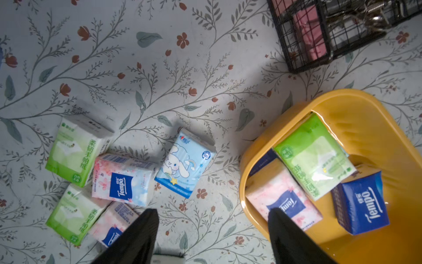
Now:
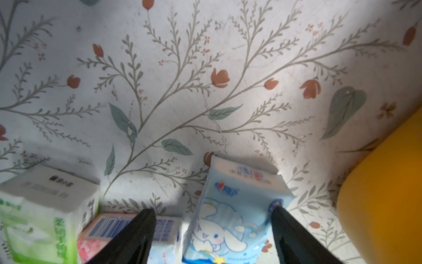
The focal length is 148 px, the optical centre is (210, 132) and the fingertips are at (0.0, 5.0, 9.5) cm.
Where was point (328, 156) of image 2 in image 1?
[238, 141]
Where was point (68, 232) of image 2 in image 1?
[94, 150]
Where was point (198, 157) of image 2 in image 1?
[175, 128]
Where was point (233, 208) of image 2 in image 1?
[185, 150]
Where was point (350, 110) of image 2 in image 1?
[248, 119]
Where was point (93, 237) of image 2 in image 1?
[105, 159]
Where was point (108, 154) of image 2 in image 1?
[126, 117]
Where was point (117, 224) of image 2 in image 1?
[119, 158]
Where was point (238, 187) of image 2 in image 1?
[190, 140]
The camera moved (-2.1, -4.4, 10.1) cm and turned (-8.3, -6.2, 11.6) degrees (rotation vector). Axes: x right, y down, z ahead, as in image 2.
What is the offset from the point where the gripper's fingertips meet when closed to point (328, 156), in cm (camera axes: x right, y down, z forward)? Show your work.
Match in image 1: (238, 141)
Lens distortion: small
Without the rotation = (238, 141) rotated by (8.3, 6.2, -11.6) degrees = (254, 112)
Parallax in x = 254 - 328 = -74 px
Pixels from centre = 254 - 210 = 44 px
Depth = (focal length * move right - pixels from centre * move ahead) / parallax = (148 * (-2.1) - 44 * 10.1) / (-74) = (-310.8 - 444.4) / (-74) = -755.2 / (-74) = 10.2 cm
Right of the camera = (x - centre x) * depth / focal length = (328 - 210) * 10.2 / 148 = 8.1 cm
Down from the camera = (y - centre y) * depth / focal length = (156 - 132) * 10.2 / 148 = 1.7 cm
From the fingertips = (right, down, depth) - fingertips = (8.1, 1.7, 10.2) - (0.0, 5.0, 9.5) = (8.1, -3.3, 0.7) cm
Would closing now pinch that exact spot? no
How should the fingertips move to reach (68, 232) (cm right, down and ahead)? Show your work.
Match in image 1: (94, 150)
Lens distortion: small
Without the rotation = (94, 150) rotated by (8.3, 6.2, -11.6) degrees = (123, 147)
Parallax in y = 147 - 232 = -85 px
Pixels from centre = 147 - 132 = 15 px
Depth = (focal length * move down - pixels from centre * move ahead) / parallax = (148 * (-4.4) - 15 * 10.1) / (-85) = (-651.2 - 151.5) / (-85) = -802.7 / (-85) = 9.4 cm
Right of the camera ~ -9.1 cm
Down from the camera ~ 6.0 cm
From the fingertips = (right, down, depth) - fingertips = (-9.1, 6.0, 9.4) - (0.0, 5.0, 9.5) = (-9.1, 1.0, -0.1) cm
Would closing now pinch that exact spot? no
